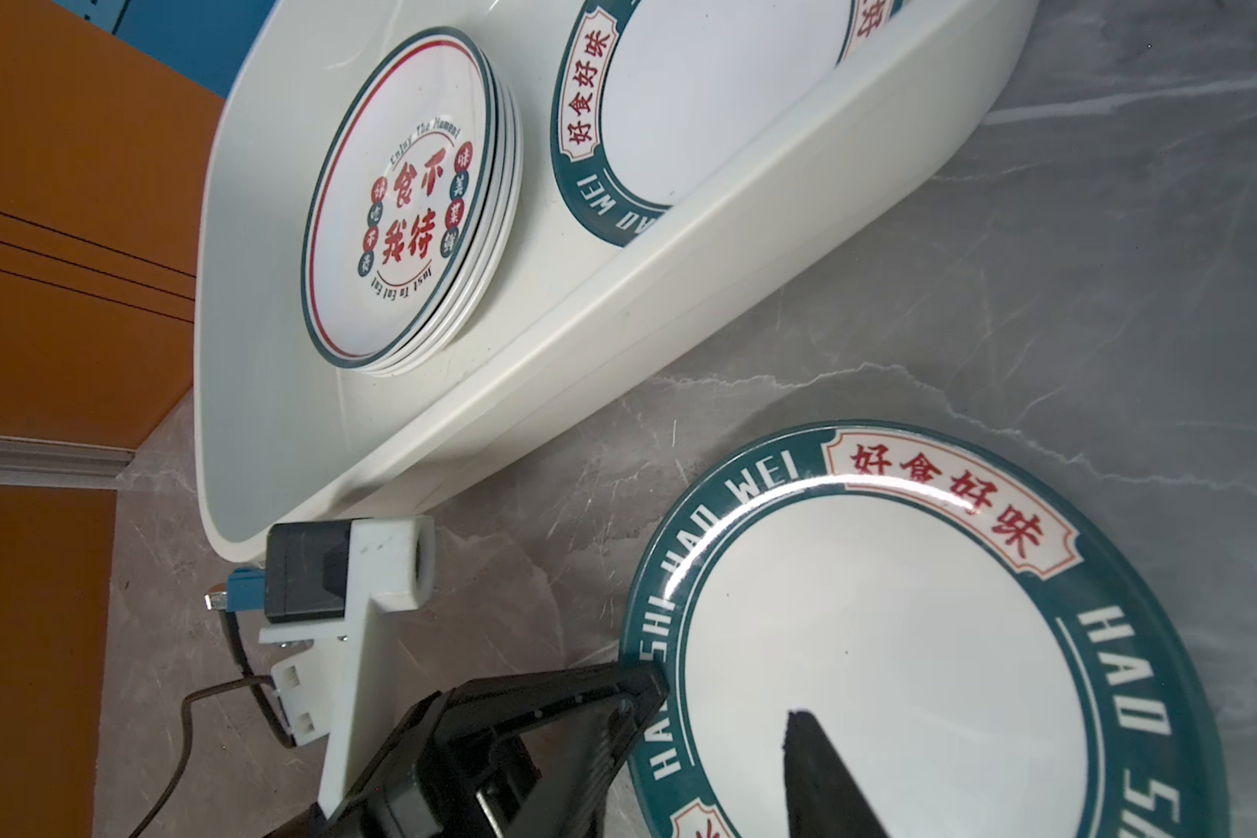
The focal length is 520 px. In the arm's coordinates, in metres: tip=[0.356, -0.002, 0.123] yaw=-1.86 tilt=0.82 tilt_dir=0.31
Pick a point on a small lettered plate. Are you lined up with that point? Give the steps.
Small lettered plate: at (872, 581)
Going straight down, the gripper lands at: (844, 644)
Error right in the image ≈ 0.010 m
Error up in the image ≈ 0.021 m
Image right, in the arm's axes = (cos(yaw), sin(yaw)) = (cos(-1.86), sin(-1.86)) = (-0.285, -0.958)
Image up, in the arm's axes = (-sin(yaw), cos(yaw)) = (0.958, -0.285)
Move = error right × image right + error up × image up = 0.010 × (-0.285, -0.958) + 0.021 × (0.958, -0.285) = (0.017, -0.016) m
Goal = tip + move = (0.356, -0.002) + (0.017, -0.016) = (0.373, -0.018) m
Length of the move = √(0.017² + (-0.016)²) = 0.023 m
Lined up (within 0.02 m)? 0.023 ≥ 0.02, so no
